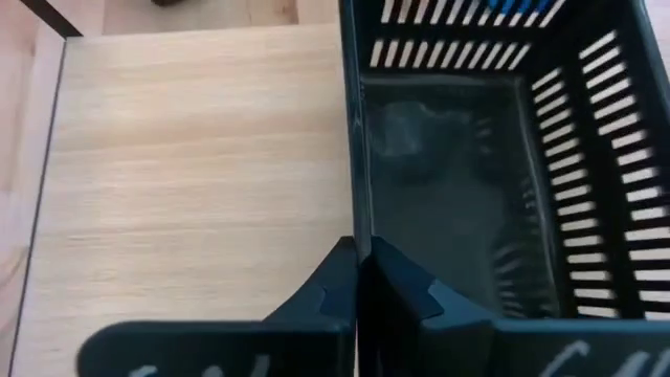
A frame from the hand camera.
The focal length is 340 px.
**I'd like the distance from the camera to the surface at (463, 74). A rough figure will do.**
Approximately 17 centimeters.

**What distance is the surface at (272, 266) from the camera at? A rough figure will do.**
Around 16 centimeters.

**Could you estimate how far the surface at (332, 47) is from the camera? A rough figure will do.**
The surface at (332, 47) sits about 19 centimeters away.

**Depth reading at the surface at (215, 228)? A rough figure will do.**
16 centimeters from the camera.

**Give the depth of the surface at (142, 44) relative to the camera. A rough figure will do.**
Around 19 centimeters.

**Find the depth of the surface at (136, 248). A rough figure will do.**
16 centimeters from the camera.

